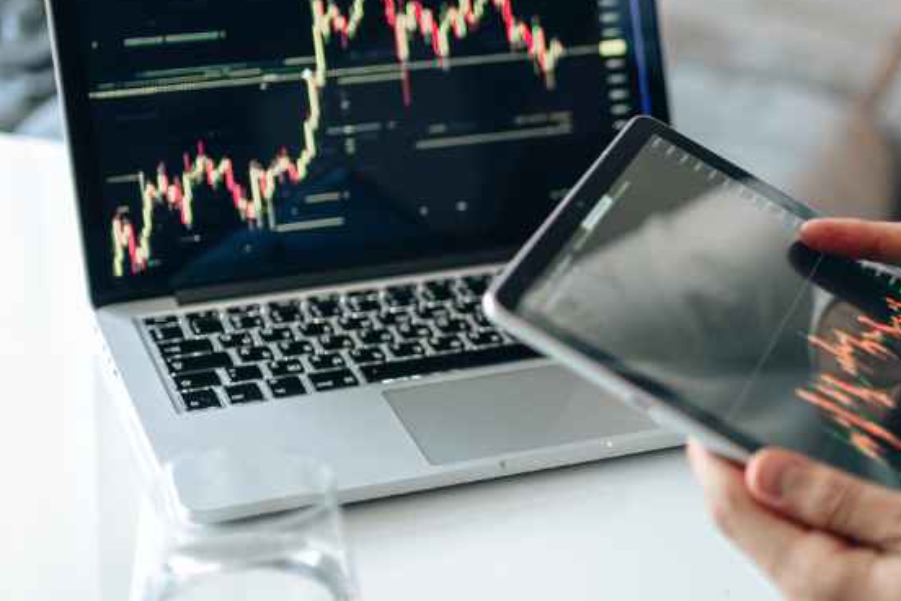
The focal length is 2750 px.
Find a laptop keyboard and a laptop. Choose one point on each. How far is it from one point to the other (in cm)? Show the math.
Laptop keyboard: pixel (327, 340), depth: about 125.1 cm
Laptop: pixel (348, 142), depth: about 131.4 cm
Offset across the image: about 9.4 cm
Depth offset = 131.4 - 125.1 = 6.3 cm
Straight-line distance = sqrt(offset across the image^2 + depth offset^2) = sqrt(9.4^2 + 6.3^2) = 11.3 cm
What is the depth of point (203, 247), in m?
1.29
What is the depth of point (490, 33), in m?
1.32
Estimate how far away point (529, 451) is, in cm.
117.4
